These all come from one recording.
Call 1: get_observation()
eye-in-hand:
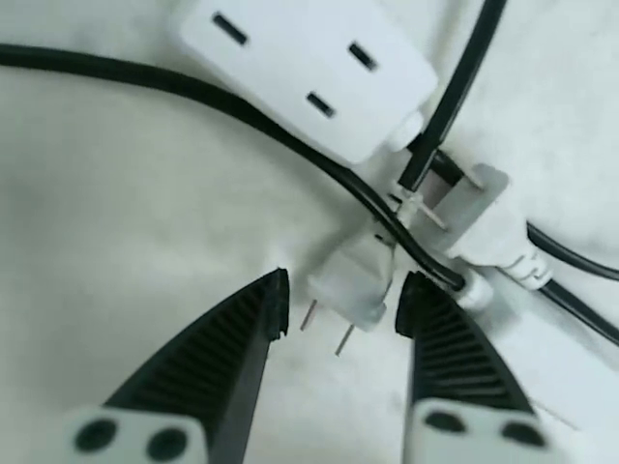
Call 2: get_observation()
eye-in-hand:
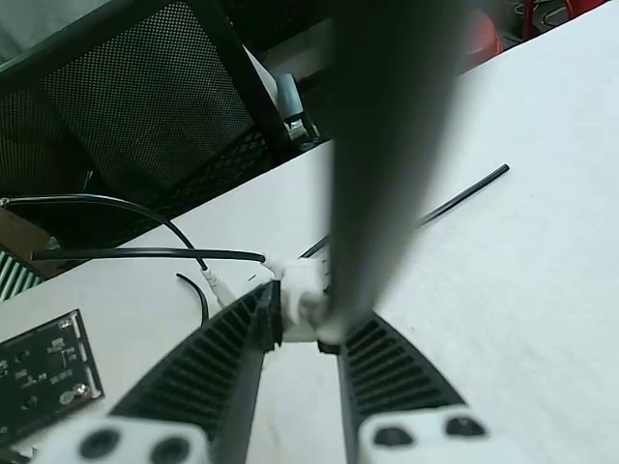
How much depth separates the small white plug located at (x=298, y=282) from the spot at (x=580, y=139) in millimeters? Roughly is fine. About 183 mm
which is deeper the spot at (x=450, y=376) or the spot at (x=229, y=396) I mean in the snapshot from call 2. The spot at (x=450, y=376)
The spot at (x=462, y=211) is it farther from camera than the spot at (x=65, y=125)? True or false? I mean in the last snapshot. False
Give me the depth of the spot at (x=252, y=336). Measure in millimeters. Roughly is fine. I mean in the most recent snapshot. About 108 mm
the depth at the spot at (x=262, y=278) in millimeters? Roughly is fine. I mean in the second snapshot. About 342 mm
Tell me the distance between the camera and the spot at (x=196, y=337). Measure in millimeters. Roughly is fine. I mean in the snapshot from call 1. About 101 mm
